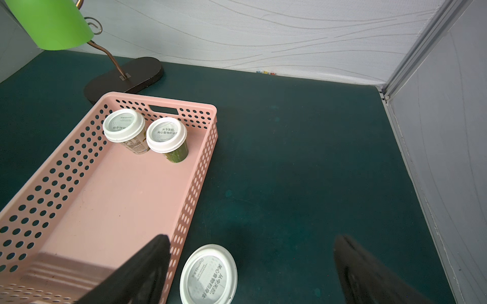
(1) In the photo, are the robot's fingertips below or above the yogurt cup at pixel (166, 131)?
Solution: The robot's fingertips appear below the yogurt cup at pixel (166, 131) in the photo.
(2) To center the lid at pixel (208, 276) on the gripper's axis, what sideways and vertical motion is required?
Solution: Slide 5.2 centimetres to the left and 14.4 centimetres down.
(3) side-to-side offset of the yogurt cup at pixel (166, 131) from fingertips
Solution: Something like 16.7 centimetres to the left.
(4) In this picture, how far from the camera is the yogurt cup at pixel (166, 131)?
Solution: It's about 34.1 centimetres away.
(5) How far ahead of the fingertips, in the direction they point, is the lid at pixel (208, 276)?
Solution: About 6.3 centimetres, forward only.
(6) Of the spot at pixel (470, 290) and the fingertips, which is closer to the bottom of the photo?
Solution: The spot at pixel (470, 290) is closer to the bottom edge than the fingertips.
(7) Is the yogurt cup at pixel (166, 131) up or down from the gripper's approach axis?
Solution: To aim directly at the yogurt cup at pixel (166, 131), the end effector must shift, in its own frame, down.
